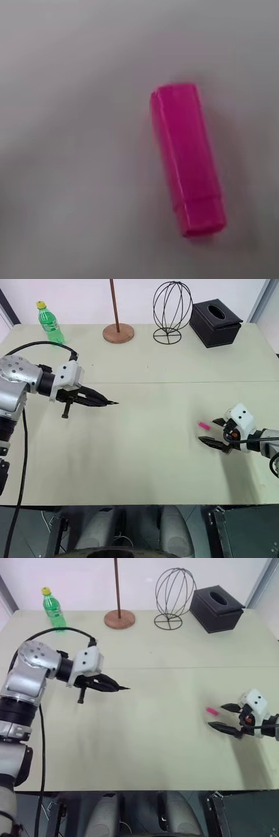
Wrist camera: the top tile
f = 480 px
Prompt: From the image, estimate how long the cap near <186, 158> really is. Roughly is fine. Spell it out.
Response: three centimetres

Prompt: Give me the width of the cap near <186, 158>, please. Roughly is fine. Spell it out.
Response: one centimetre

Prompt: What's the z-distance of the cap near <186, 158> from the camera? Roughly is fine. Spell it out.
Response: ten centimetres

